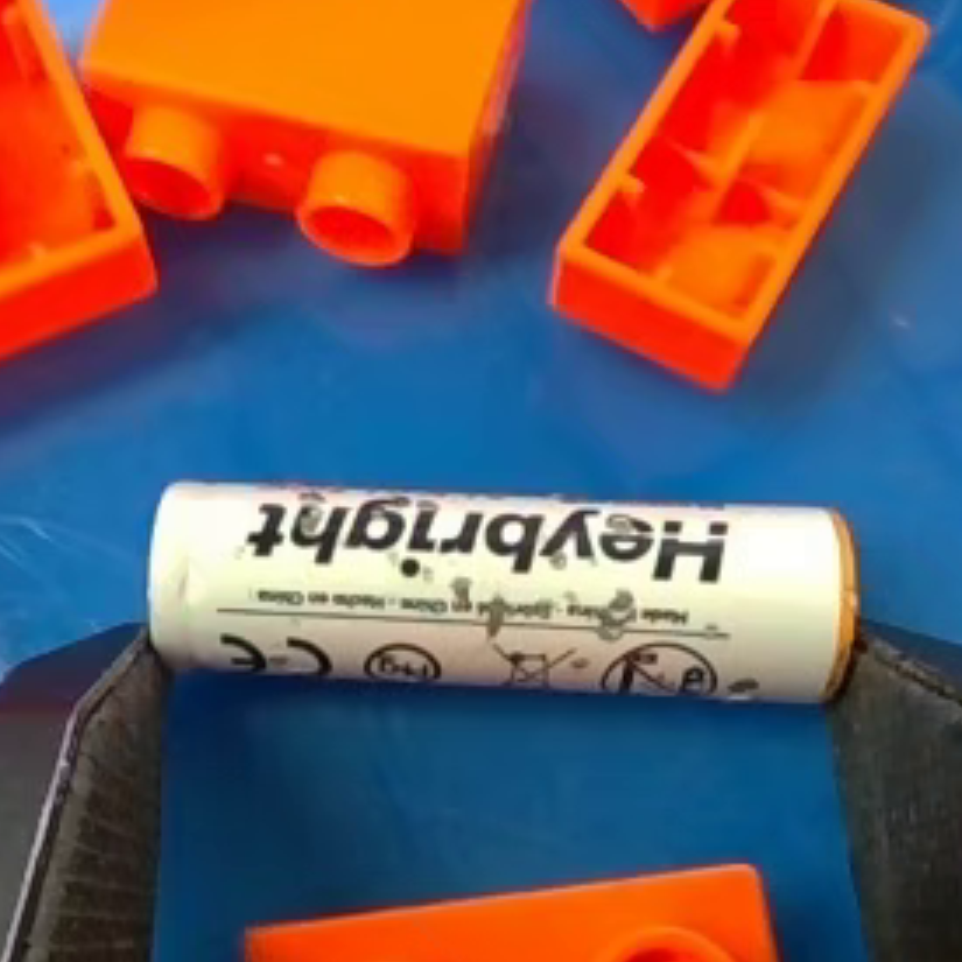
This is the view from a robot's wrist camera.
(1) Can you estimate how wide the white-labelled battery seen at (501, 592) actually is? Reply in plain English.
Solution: The physical width of the white-labelled battery seen at (501, 592) comes out to 1.4 centimeters.
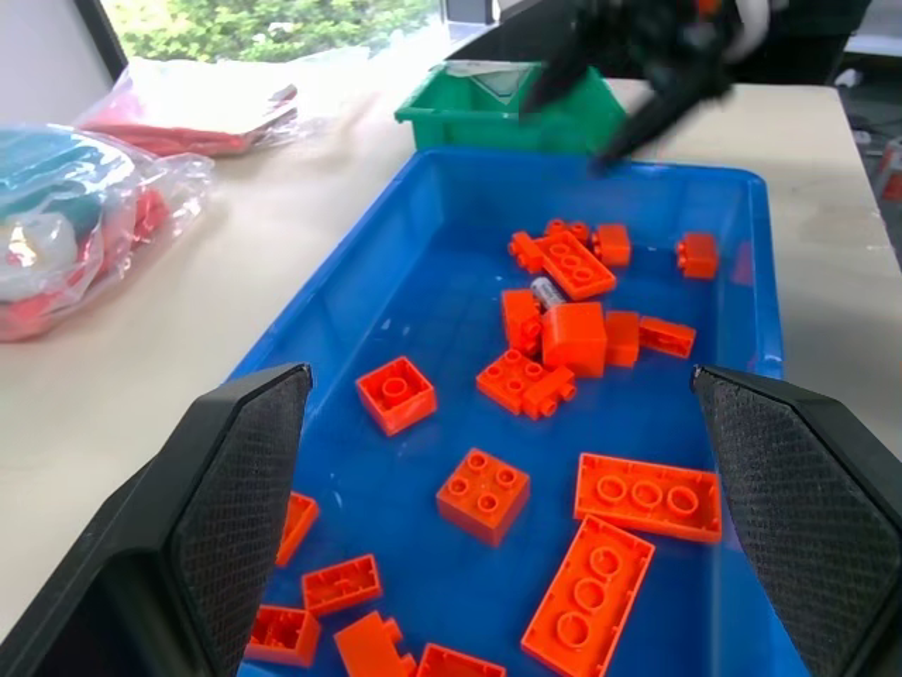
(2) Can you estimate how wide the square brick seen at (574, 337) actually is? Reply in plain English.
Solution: The physical width of the square brick seen at (574, 337) comes out to 3.3 centimeters.
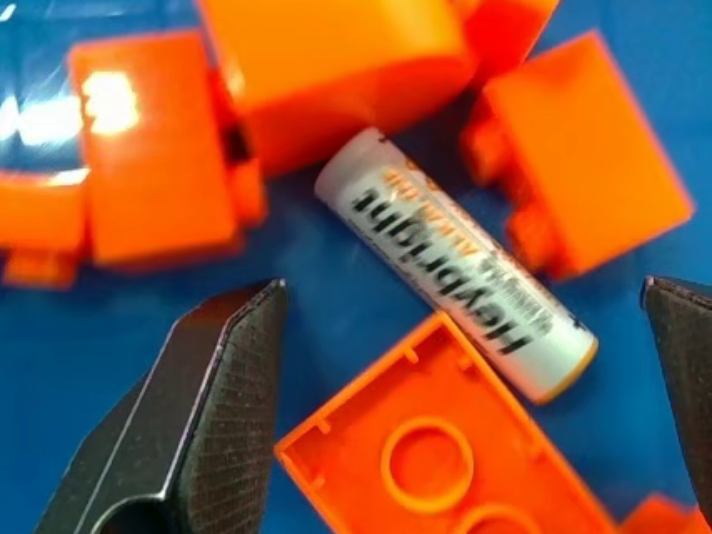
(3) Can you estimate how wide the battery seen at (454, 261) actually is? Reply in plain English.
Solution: The physical width of the battery seen at (454, 261) comes out to 1.5 centimeters.
